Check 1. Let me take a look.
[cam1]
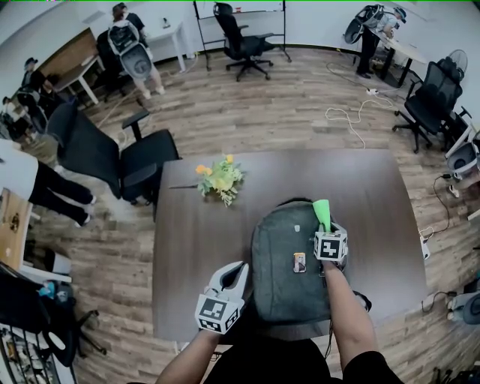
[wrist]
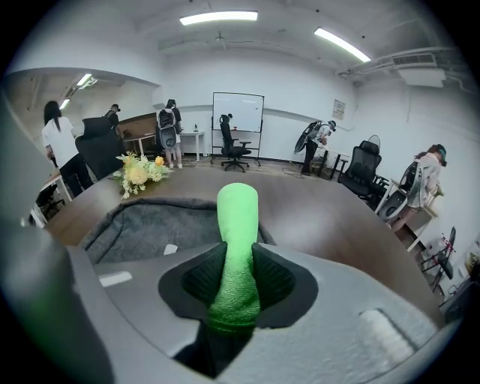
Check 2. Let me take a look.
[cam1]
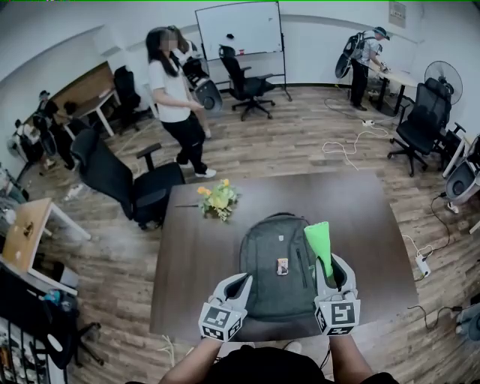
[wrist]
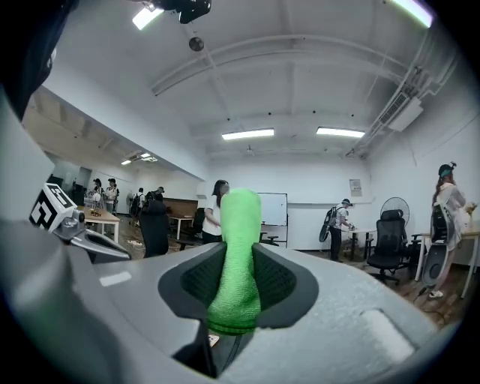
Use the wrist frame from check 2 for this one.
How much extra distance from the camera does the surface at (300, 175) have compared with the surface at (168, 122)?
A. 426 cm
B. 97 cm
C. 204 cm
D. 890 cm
B. 97 cm
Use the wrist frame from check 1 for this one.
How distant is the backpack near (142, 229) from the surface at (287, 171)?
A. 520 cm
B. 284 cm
B. 284 cm
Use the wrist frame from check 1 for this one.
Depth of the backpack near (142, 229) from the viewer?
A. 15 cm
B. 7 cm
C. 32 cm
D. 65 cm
A. 15 cm
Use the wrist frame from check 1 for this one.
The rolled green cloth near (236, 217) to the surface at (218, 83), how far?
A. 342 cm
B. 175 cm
A. 342 cm
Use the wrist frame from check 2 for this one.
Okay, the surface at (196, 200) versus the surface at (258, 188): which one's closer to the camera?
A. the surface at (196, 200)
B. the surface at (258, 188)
B. the surface at (258, 188)
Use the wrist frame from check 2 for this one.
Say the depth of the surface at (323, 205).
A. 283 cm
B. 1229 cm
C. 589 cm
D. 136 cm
A. 283 cm
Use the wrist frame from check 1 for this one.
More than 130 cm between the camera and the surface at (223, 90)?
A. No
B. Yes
B. Yes
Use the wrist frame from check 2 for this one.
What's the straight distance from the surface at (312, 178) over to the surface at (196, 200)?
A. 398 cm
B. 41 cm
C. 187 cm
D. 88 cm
A. 398 cm
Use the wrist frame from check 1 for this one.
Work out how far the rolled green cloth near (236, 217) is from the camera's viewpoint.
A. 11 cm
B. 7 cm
A. 11 cm
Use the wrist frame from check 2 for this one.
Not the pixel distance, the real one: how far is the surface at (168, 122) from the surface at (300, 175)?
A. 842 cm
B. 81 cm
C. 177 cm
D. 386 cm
D. 386 cm
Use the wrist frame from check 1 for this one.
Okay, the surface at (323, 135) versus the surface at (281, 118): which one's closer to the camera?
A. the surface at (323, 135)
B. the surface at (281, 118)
A. the surface at (323, 135)
